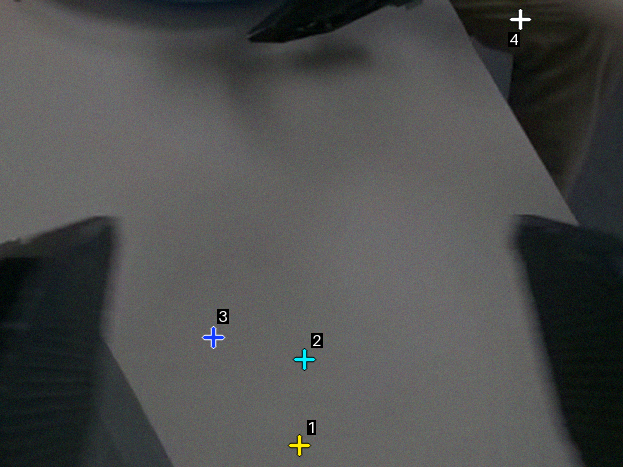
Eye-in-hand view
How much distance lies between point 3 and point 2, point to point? About 3.1 cm
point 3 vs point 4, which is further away Point 4
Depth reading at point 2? About 23.0 cm
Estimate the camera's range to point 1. About 21.1 cm
